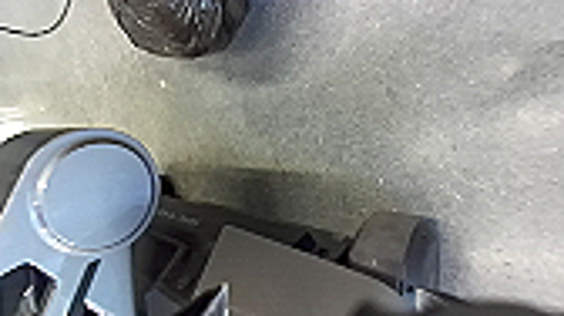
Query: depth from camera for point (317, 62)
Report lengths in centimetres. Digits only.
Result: 41.5
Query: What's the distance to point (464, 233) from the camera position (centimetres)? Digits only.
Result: 35.5
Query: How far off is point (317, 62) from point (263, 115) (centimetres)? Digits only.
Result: 13.0
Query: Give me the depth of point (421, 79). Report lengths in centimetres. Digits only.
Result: 34.2
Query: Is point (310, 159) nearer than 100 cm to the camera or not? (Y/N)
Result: Y
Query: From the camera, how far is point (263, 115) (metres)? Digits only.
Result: 0.499
